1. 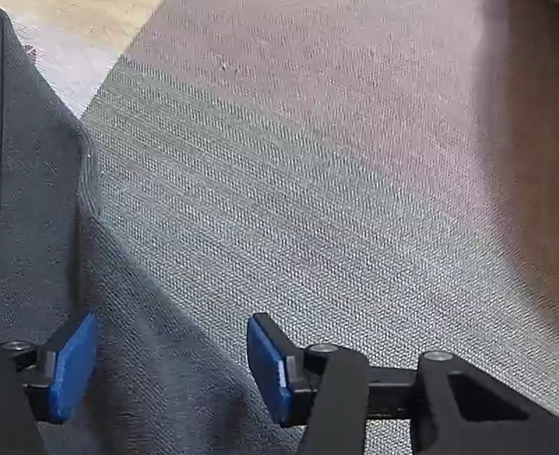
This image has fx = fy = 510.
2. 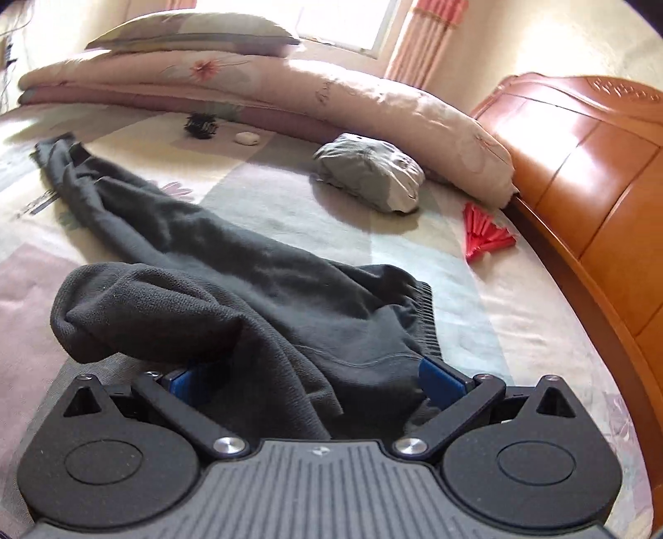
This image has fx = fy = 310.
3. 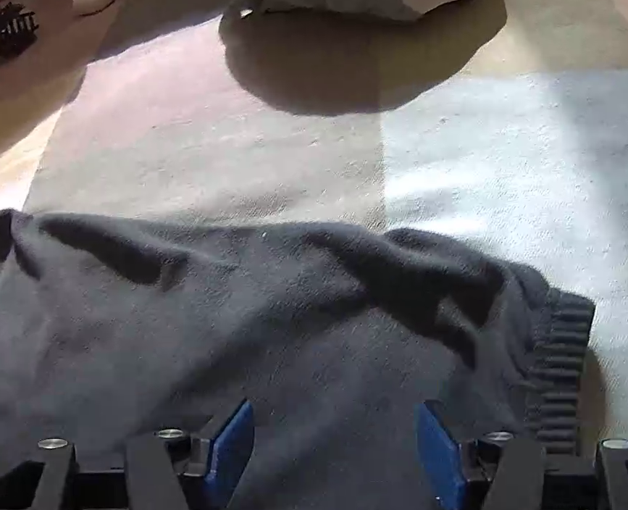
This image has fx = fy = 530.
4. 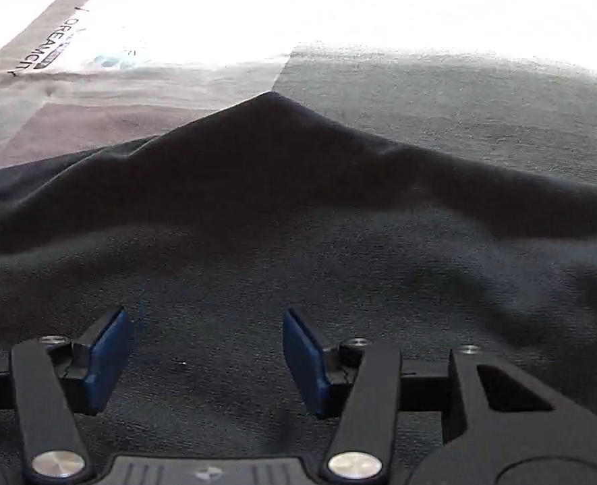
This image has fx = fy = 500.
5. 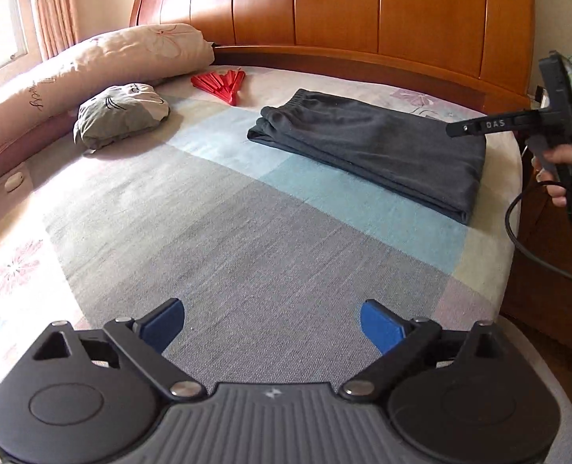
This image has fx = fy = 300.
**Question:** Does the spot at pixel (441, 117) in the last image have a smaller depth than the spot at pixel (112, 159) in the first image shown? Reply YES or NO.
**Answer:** NO.

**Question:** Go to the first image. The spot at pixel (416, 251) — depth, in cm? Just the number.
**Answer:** 18.2

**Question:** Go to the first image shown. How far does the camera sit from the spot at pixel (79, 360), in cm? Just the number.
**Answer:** 10.4

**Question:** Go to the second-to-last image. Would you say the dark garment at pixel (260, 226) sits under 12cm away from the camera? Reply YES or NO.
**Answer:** NO.

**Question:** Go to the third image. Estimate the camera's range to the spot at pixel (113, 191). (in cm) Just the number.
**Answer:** 31.5

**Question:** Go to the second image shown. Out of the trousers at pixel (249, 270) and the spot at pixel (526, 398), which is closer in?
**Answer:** spot at pixel (526, 398)

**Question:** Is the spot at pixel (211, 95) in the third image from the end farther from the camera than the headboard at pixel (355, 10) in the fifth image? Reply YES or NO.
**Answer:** NO.

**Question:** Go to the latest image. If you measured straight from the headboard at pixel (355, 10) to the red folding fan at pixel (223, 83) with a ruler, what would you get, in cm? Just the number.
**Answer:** 38.8

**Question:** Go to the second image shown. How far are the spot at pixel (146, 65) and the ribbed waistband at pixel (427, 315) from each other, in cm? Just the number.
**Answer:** 95.3

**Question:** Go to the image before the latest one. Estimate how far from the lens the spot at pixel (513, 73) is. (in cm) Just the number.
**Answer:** 29.2

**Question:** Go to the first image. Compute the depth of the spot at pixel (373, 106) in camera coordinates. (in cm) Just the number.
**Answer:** 19.5

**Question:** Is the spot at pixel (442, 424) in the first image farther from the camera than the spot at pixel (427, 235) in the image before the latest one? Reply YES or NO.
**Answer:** NO.

